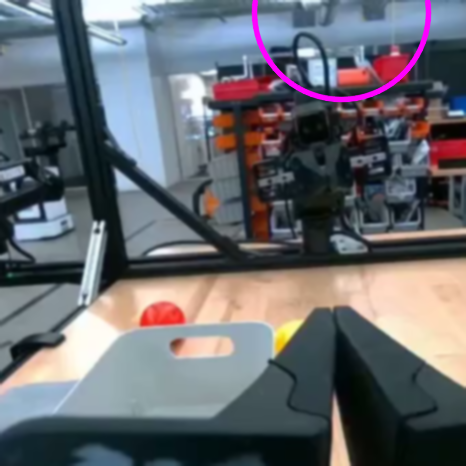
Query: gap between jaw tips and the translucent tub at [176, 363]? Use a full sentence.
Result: The translucent tub at [176, 363] lies roughly 0.319 metres from the fingertips.
